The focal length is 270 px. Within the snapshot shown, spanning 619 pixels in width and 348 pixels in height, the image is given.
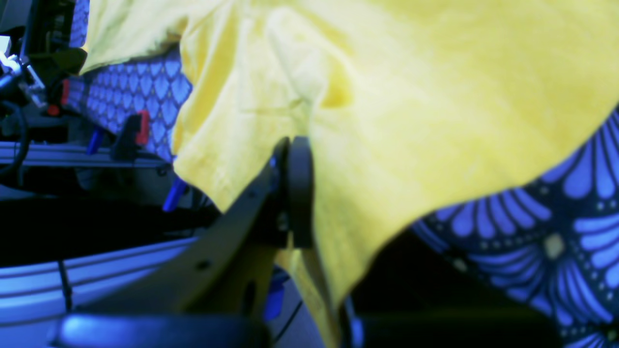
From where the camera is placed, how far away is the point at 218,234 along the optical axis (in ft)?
0.22

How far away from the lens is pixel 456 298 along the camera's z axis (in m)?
0.05

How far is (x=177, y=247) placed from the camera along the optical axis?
0.29m

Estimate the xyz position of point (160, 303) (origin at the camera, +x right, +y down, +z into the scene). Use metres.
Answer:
(-0.026, 0.023, 0.046)

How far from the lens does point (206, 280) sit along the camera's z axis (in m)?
0.05

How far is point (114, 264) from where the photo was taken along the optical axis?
0.796ft

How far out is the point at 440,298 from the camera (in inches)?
1.97

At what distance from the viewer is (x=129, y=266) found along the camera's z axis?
0.805 feet

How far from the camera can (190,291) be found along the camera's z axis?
0.05 meters

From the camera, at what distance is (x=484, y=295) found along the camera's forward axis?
0.05 m
